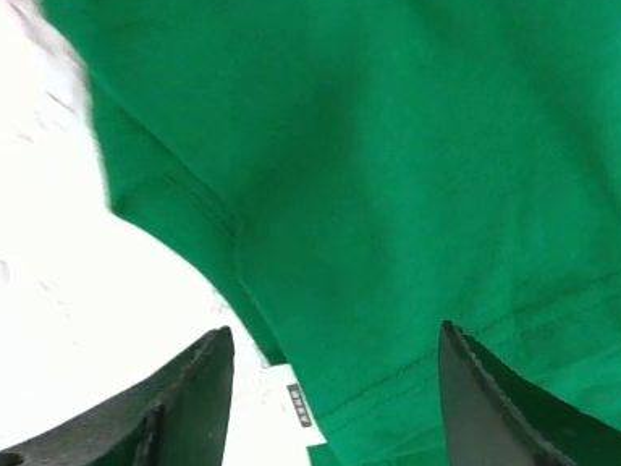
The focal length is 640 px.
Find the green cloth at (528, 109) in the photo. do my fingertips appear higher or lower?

Lower

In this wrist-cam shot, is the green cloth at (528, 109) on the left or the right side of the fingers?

Right

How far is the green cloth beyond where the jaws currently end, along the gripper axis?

Approx. 6.4 cm

